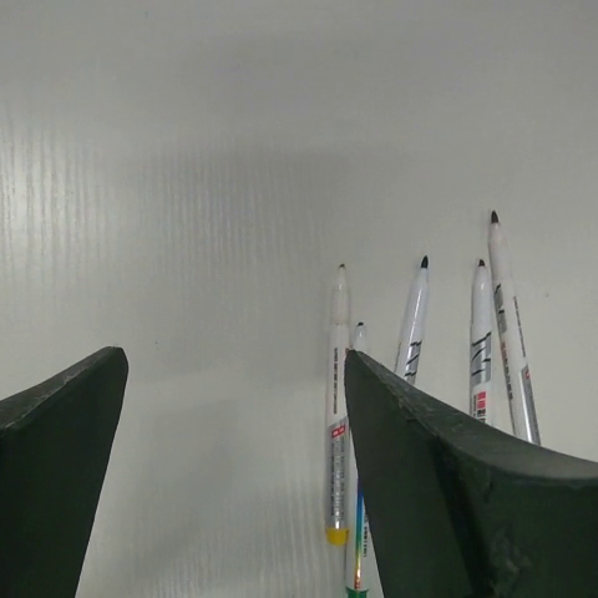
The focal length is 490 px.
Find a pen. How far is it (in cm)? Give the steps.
Location: (341, 335)
Opposite edges: (335, 543), (339, 267)
Size in pixels = √((339 - 335)² + (543 - 267)²) = 276 px
True size ≈ 12.9 cm
Depth = focal length · true size / size in pixels = 490 · 12.9 / 276 = 22.9 cm
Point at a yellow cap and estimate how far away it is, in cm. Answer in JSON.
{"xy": [335, 536], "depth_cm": 22.4}
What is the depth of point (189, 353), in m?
0.225
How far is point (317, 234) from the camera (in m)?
0.237
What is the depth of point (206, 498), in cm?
22.1
